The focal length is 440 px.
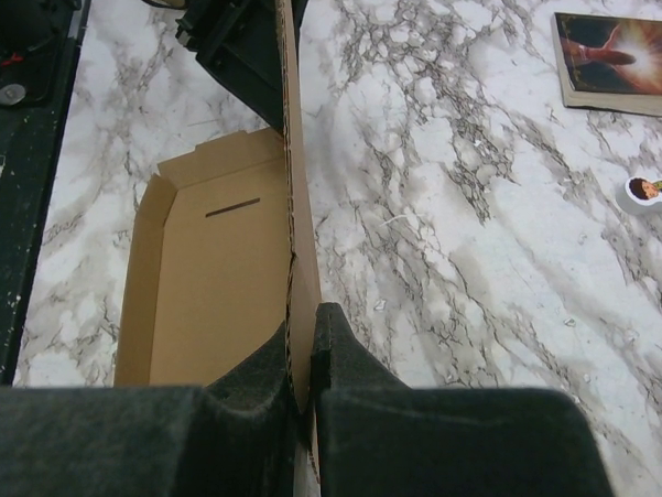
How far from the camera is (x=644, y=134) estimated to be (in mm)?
414

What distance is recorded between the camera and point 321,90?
451mm

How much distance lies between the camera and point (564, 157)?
1.321 ft

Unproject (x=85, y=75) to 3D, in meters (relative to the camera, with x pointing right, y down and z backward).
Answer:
(-0.267, -0.188, -0.472)

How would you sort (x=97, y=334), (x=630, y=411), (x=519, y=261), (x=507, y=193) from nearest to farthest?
(x=630, y=411) → (x=97, y=334) → (x=519, y=261) → (x=507, y=193)

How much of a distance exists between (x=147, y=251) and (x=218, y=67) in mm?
150

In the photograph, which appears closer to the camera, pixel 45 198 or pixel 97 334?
pixel 97 334

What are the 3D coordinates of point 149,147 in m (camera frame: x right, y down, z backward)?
(-0.175, -0.097, -0.419)

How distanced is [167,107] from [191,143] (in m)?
0.059

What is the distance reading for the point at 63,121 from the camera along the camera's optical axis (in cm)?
44.4

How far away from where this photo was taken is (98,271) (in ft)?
1.165

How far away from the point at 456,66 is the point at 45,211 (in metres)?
0.430

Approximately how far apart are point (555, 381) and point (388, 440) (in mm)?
324

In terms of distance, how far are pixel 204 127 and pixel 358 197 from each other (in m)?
0.173

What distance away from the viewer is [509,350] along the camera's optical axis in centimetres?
31.6

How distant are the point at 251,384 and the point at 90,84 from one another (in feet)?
1.630

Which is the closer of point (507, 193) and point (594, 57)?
point (507, 193)

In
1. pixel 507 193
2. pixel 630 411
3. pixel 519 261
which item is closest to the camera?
pixel 630 411

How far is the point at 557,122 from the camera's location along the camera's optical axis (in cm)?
42.4

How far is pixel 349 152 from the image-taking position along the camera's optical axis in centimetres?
41.0

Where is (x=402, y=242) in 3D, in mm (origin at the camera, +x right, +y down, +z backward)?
(60, -4, -361)

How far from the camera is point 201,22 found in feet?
0.978

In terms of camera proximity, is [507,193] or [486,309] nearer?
[486,309]
